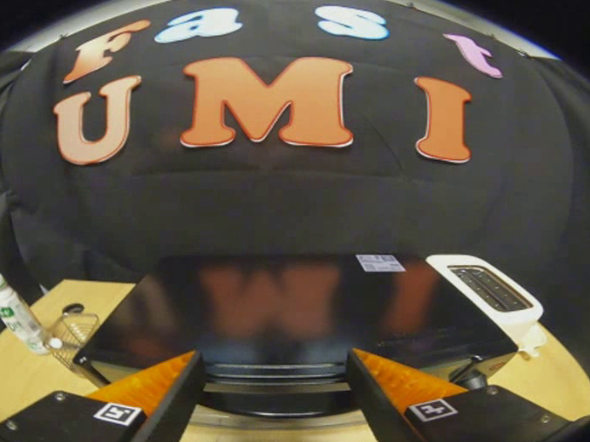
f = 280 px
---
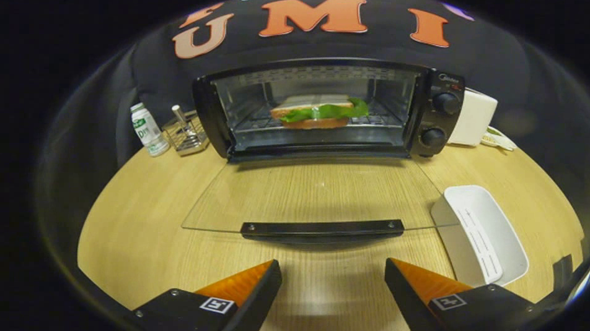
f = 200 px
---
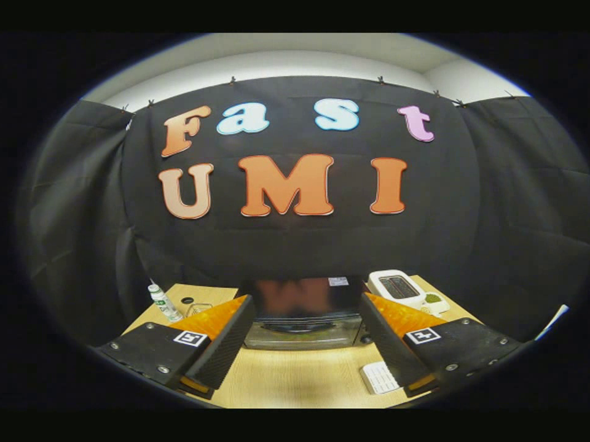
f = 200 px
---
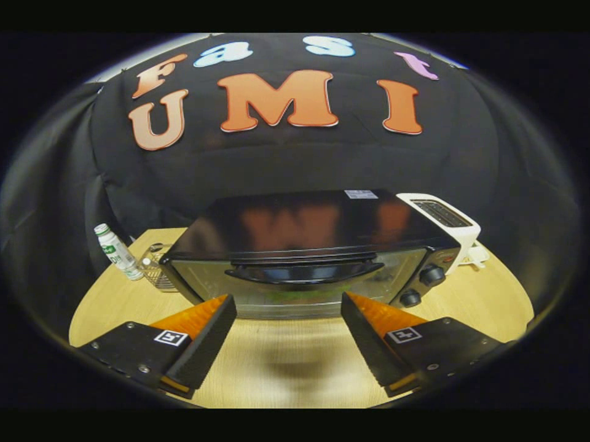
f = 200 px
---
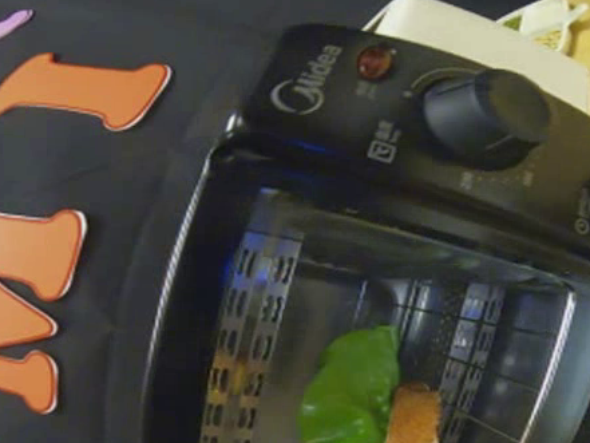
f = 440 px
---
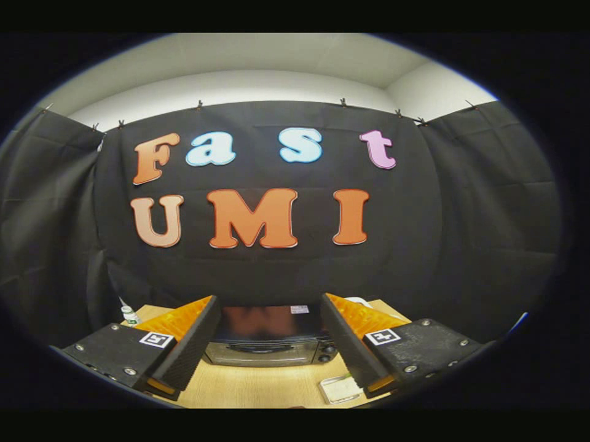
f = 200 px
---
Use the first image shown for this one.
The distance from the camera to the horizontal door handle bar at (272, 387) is 14.1 cm.
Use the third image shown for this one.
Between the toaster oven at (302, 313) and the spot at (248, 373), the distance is 25.1 cm.
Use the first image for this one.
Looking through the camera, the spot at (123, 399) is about 7.1 cm away.
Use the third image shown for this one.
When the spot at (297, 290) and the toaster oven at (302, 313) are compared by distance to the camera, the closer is the toaster oven at (302, 313).
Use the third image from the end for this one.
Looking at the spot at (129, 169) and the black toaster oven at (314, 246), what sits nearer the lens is the black toaster oven at (314, 246).
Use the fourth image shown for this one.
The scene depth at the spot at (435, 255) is 19.7 cm.
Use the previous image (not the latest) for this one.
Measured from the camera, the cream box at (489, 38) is 22.4 cm away.
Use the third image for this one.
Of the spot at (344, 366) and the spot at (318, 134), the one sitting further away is the spot at (318, 134).
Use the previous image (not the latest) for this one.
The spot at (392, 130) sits 12.3 cm from the camera.
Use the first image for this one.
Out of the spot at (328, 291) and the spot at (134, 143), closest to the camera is the spot at (328, 291).
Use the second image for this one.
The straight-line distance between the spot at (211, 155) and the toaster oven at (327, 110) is 26.1 cm.
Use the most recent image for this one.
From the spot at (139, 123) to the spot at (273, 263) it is 105.7 cm.
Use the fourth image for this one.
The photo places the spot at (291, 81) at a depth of 46.9 cm.
